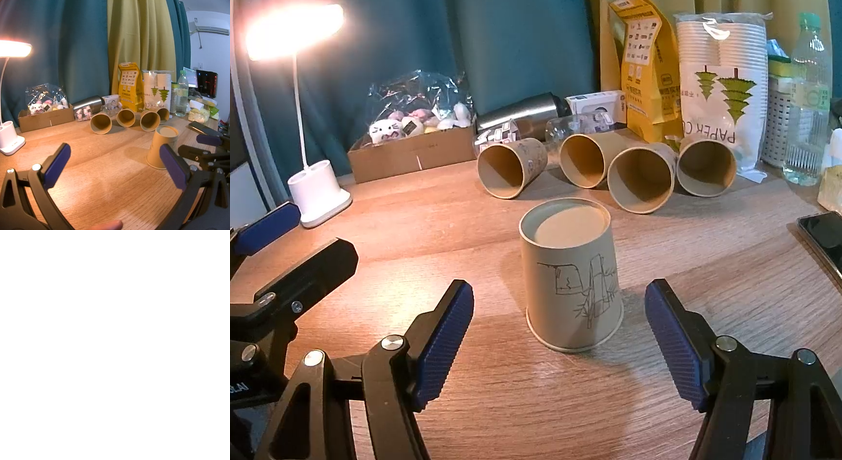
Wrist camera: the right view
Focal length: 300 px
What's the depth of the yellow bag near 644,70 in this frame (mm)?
440 millimetres

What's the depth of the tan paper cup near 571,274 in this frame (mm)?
156 millimetres

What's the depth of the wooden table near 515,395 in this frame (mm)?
154 millimetres

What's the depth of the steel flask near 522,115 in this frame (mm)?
510 millimetres

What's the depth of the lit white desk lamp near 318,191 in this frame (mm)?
372 millimetres

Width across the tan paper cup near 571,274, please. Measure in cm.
5.4 centimetres

